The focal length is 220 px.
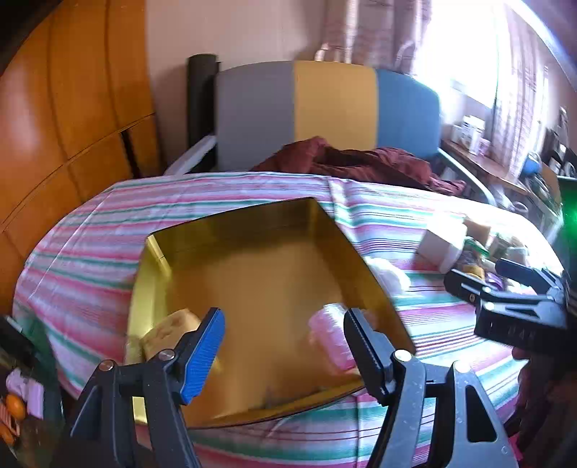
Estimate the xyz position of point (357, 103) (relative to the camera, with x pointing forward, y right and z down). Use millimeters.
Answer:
(790, 332, -670)

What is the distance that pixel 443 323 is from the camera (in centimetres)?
23.0

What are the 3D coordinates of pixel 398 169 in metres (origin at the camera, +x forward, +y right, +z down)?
(0.574, 0.348, -0.252)

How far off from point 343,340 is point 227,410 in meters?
0.138

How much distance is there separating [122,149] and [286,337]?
1193 millimetres

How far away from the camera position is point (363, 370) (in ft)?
0.267

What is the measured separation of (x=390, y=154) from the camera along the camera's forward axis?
59.0cm

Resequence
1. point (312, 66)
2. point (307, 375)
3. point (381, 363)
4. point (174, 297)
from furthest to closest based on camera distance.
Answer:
point (312, 66) > point (174, 297) > point (307, 375) > point (381, 363)

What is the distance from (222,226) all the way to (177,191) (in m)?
0.260

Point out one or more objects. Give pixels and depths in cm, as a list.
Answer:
- blurred pink ridged plastic roll (330,338): 19.7 cm
- shiny gold rectangular metal tray (223,259): 32.6 cm
- pale yellow sponge block (169,328): 20.7 cm

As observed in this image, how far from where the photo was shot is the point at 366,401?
0.177 m

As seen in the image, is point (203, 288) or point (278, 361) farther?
point (203, 288)

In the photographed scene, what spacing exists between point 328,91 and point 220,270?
92.2 centimetres

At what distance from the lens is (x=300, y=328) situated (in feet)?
0.812

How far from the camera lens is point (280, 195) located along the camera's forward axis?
0.454 m

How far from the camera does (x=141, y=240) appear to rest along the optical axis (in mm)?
373

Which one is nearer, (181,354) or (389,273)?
(181,354)

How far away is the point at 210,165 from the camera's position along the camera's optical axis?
1012 mm
